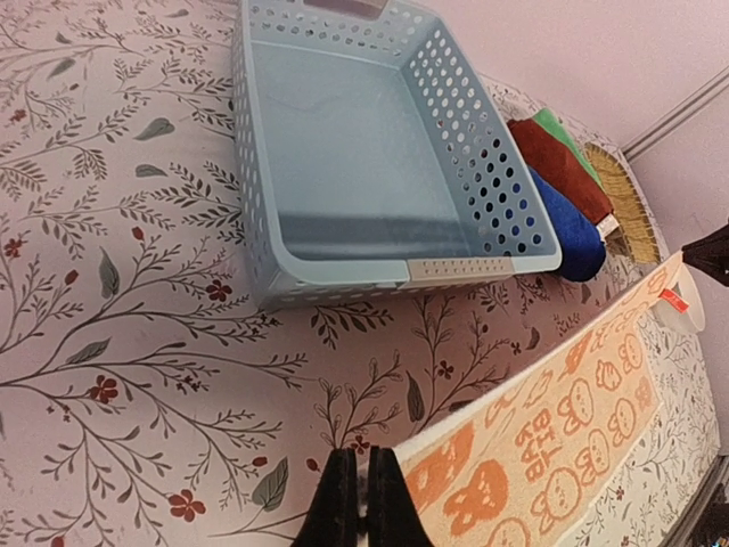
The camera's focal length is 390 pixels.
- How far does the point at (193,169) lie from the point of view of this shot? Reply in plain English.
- From the lens, the point at (193,169) is about 24.8 centimetres away.
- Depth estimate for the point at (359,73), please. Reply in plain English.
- The image puts the point at (359,73) at a depth of 36.7 centimetres.
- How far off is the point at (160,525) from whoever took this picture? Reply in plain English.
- In this image, the depth of the point at (160,525) is roughly 15.4 centimetres.
